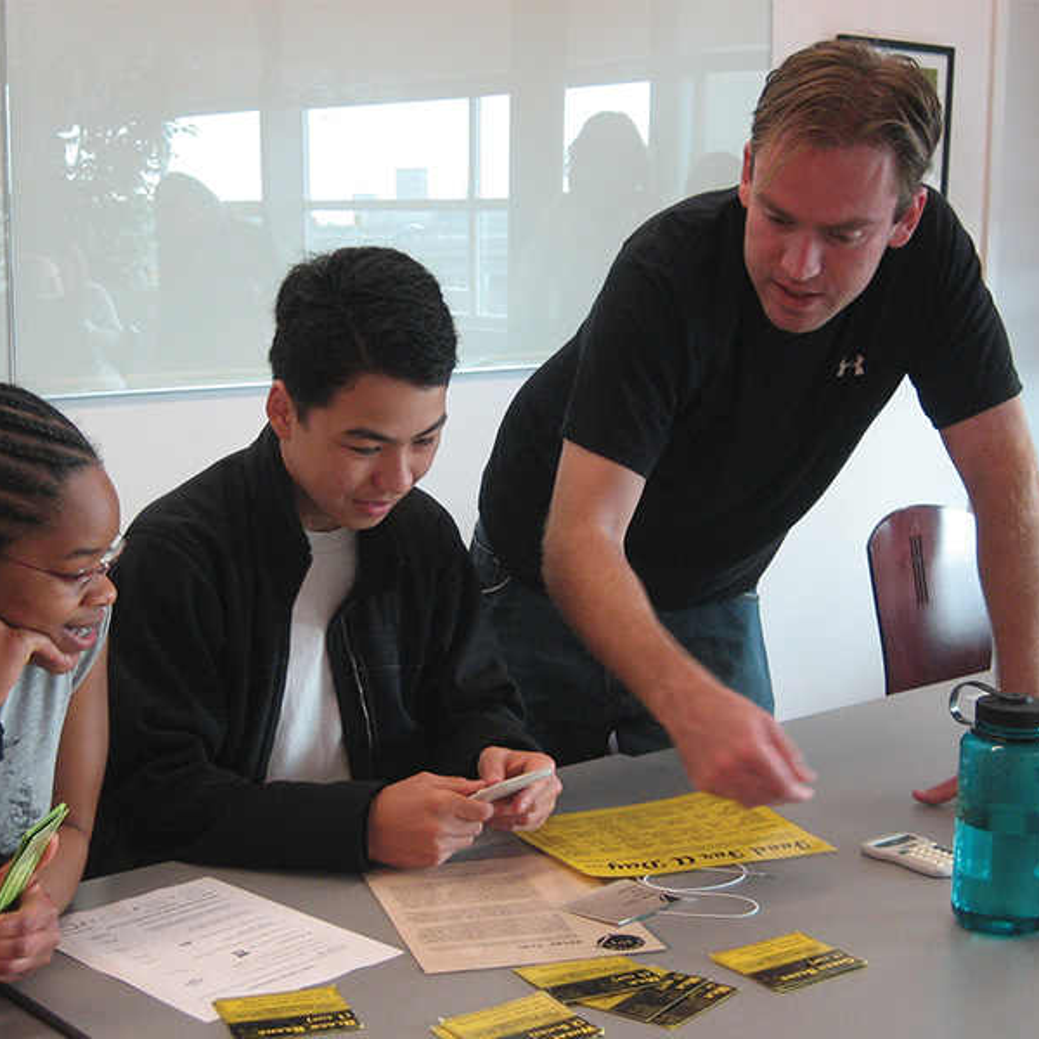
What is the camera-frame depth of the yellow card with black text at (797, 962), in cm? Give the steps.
Edge pixels: (712, 955), (865, 965)
Physical size across the line of sight ≈ 12.6 cm
Apparent size = √((865 − 712)² + (965 − 955)²) = 153 px
Focal length ≈ 1380 px
Depth = focal length × physical size ÷ apparent size = 1380 × 12.6 ÷ 153 = 113.6 cm
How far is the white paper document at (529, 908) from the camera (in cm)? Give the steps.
Edge pixels: (367, 876), (663, 949)
Physical size across the line of sight ≈ 26.9 cm
Apparent size = √((663 − 367)² + (949 − 876)²) = 305 px
Depth = focal length × physical size ÷ apparent size = 1380 × 26.9 ÷ 305 = 121.7 cm
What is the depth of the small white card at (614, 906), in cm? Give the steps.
Edge pixels: (560, 906), (683, 899)
Physical size across the line of sight ≈ 11.2 cm
Apparent size = √((683 − 560)² + (906 − 899)²) = 123 px
Depth = focal length × physical size ÷ apparent size = 1380 × 11.2 ÷ 123 = 125.7 cm
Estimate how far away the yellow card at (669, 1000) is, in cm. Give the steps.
Edge pixels: (584, 1004), (737, 988)
Physical size across the line of sight ≈ 11.9 cm
Apparent size = √((737 − 584)² + (1004 − 988)²) = 154 px
Depth = focal length × physical size ÷ apparent size = 1380 × 11.9 ÷ 154 = 106.6 cm
